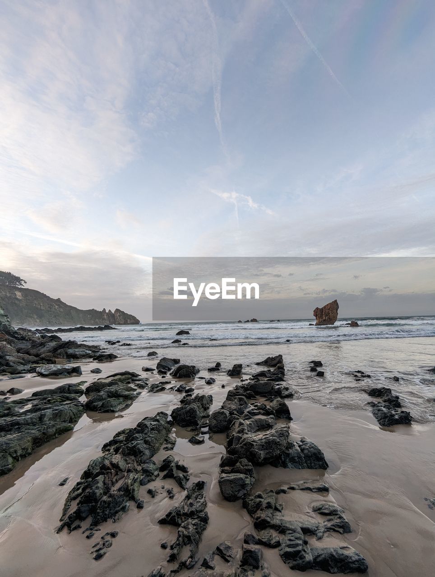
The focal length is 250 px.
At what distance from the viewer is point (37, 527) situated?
3324 mm

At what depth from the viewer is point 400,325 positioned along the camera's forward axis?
47.7 m

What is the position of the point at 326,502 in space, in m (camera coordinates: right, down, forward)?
(1.63, 3.18, 3.64)

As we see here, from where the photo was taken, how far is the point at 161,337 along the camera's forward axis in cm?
3725

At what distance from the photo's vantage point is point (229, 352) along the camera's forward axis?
822 inches

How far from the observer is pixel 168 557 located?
2.78m

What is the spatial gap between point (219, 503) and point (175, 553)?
1029 millimetres

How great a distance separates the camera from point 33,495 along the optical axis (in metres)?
4.00

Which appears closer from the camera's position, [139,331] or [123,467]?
[123,467]

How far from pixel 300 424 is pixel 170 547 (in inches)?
180

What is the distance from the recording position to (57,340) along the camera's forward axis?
25875 mm

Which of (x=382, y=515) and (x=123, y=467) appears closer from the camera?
(x=382, y=515)

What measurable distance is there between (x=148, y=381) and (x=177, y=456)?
281 inches

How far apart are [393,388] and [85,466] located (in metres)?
10.5

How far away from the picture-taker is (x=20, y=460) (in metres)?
5.04

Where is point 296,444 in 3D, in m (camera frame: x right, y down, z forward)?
(1.58, 3.13, 4.90)

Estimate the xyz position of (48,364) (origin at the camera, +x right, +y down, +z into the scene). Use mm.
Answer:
(-10673, 4844, 15516)

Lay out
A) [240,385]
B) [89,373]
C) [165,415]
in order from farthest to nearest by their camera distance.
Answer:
1. [89,373]
2. [240,385]
3. [165,415]

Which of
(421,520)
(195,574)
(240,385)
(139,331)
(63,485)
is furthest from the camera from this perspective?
(139,331)

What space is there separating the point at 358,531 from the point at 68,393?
961cm

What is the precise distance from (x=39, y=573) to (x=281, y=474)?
350cm

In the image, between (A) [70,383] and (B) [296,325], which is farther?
(B) [296,325]

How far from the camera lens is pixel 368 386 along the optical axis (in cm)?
962
